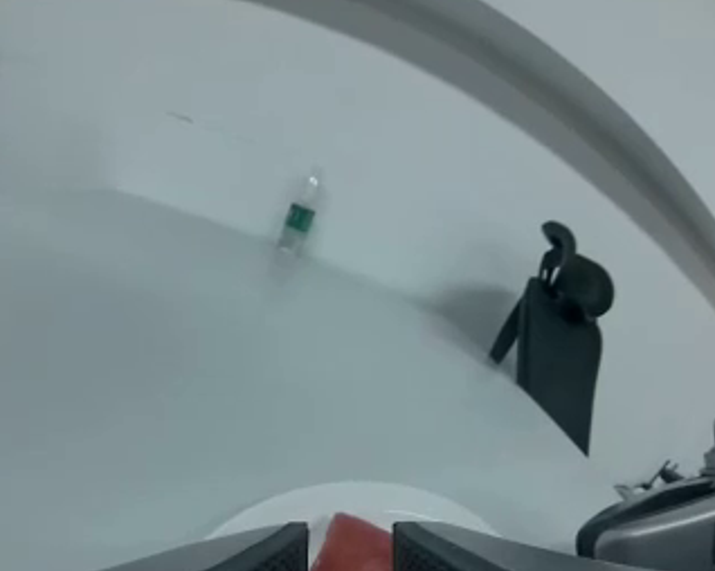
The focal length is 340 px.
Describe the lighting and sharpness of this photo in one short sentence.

The photo is dimly lit and slightly blurry, with a cool grey-green cast.

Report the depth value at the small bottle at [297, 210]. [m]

0.817 m, roughly.

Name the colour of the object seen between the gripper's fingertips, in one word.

Red

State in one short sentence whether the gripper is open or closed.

The gripper is open, with a gap between its two dark fingertips.

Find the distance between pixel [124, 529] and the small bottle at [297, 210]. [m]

About 0.778 m.

